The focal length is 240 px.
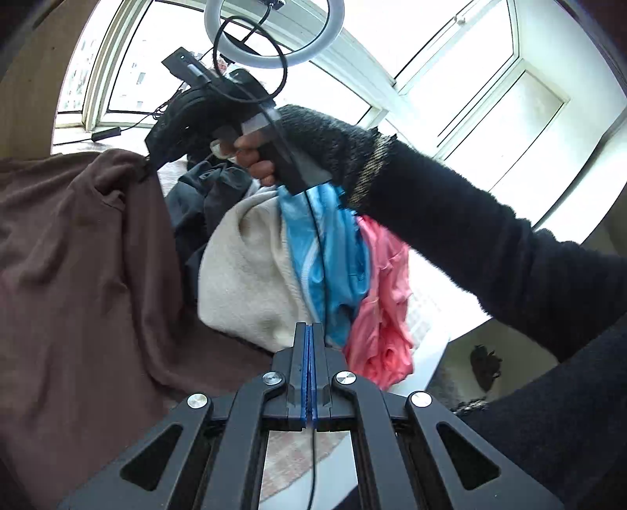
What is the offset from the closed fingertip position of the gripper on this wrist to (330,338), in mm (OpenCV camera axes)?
(23, 43, 119)

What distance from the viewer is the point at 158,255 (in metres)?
0.219

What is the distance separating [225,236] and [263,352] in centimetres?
13.3

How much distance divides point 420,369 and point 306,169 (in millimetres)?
416

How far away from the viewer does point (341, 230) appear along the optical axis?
25.4 centimetres

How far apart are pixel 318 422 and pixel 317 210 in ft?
0.681

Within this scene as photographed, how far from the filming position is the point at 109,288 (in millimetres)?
179

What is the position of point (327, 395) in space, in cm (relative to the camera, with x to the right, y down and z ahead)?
(0.6, 4.5, 7.5)

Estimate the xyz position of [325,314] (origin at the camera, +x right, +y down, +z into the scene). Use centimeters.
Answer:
(1.6, 4.9, 23.9)

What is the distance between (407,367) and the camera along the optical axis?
1.032 feet

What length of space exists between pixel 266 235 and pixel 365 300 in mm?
131

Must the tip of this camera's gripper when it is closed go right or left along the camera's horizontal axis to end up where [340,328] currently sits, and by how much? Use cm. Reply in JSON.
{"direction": "right", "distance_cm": 3.4}

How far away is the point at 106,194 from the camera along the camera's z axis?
0.203 metres

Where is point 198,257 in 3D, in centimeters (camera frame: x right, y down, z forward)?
(-12.0, -0.9, 24.5)

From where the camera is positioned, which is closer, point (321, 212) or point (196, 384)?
point (196, 384)

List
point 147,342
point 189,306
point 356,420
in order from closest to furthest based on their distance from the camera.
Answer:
point 356,420, point 147,342, point 189,306

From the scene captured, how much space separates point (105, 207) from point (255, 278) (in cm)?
20.2

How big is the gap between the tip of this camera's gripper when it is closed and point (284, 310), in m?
0.100

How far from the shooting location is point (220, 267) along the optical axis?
0.218 metres

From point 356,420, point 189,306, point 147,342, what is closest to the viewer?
point 356,420

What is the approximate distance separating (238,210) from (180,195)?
10.8 cm

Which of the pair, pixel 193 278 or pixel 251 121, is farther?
pixel 193 278

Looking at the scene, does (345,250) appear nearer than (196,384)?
No

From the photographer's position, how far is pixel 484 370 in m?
0.863

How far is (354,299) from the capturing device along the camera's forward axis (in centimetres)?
25.5

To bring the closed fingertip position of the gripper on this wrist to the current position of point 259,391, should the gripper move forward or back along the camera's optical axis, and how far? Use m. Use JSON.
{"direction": "back", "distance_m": 0.060}

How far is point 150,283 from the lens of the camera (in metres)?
0.206
